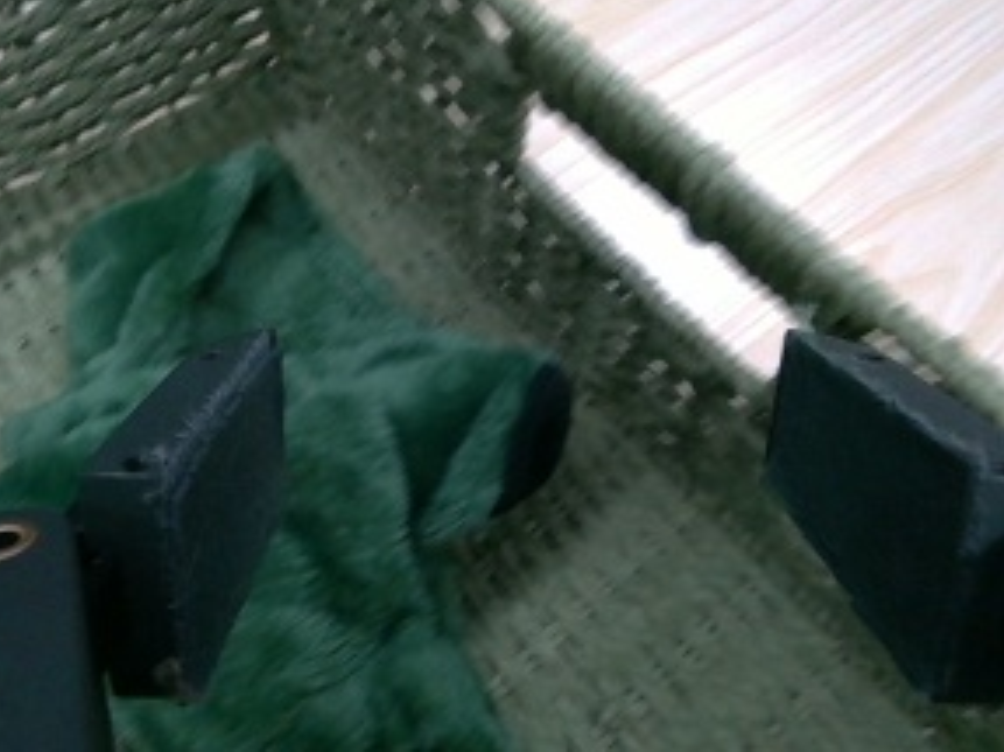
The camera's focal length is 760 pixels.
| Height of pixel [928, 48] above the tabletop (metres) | 0.000 |
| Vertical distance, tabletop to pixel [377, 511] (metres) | 0.060 |
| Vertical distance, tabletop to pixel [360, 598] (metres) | 0.052 |
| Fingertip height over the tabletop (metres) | 0.119 |
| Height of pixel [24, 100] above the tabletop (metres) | 0.035 |
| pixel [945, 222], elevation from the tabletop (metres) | 0.000 |
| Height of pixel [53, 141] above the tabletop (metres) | 0.017 |
